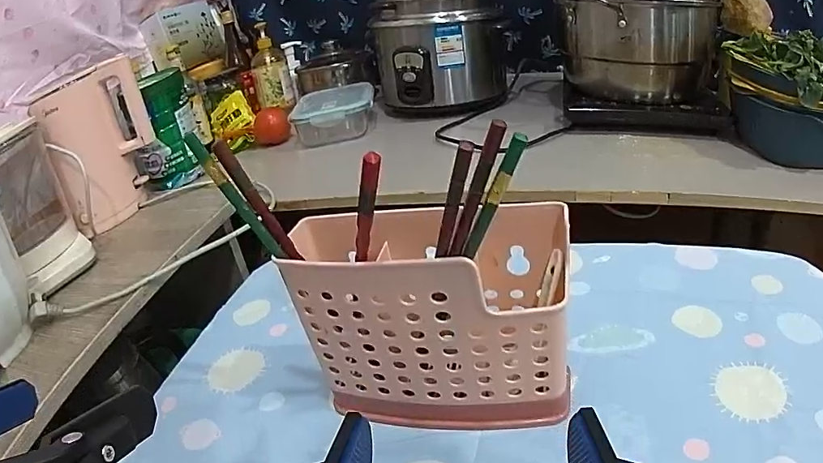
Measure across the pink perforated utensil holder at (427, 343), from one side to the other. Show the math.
Actual size ≈ 15.9 cm
Edges: (420, 209), (428, 427)
Size in the image = √((428 - 420)² + (427 - 209)²) = 218 px
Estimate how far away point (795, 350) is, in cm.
37.2
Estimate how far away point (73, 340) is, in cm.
40.0
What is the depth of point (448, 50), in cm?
79.0
